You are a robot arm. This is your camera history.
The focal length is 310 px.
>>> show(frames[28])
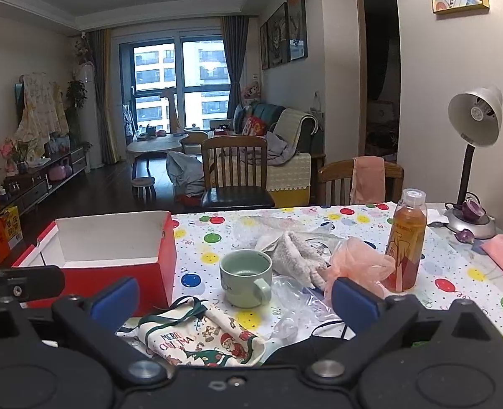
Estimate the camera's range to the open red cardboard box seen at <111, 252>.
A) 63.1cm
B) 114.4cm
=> A) 63.1cm
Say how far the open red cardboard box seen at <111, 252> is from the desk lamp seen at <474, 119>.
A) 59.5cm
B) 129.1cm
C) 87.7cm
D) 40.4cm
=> C) 87.7cm
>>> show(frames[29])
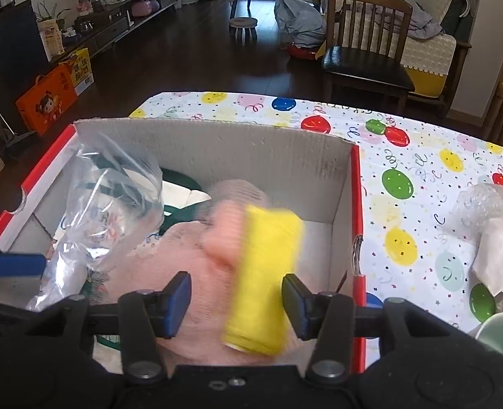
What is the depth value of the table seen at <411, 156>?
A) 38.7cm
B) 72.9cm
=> A) 38.7cm
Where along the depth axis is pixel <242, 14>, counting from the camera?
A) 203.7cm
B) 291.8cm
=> B) 291.8cm
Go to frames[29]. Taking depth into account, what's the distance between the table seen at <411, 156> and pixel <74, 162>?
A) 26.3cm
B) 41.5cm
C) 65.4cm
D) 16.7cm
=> B) 41.5cm
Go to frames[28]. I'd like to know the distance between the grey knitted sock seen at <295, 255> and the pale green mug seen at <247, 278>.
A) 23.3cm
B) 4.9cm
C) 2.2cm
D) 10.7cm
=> D) 10.7cm
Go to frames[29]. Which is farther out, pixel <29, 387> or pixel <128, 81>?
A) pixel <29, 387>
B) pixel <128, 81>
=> B) pixel <128, 81>
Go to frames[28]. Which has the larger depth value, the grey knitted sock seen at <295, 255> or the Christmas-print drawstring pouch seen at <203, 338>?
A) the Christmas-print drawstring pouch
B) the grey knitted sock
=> B) the grey knitted sock
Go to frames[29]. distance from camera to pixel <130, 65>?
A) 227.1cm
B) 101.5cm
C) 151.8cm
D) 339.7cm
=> A) 227.1cm
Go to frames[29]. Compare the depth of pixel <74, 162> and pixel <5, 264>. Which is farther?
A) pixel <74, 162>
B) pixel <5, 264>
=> A) pixel <74, 162>
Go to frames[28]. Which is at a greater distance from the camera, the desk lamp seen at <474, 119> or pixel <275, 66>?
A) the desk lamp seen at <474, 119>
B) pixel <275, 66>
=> B) pixel <275, 66>
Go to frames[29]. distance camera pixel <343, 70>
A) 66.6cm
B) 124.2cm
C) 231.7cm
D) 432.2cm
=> B) 124.2cm
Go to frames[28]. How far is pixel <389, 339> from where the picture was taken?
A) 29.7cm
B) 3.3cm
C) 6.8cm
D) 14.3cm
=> C) 6.8cm
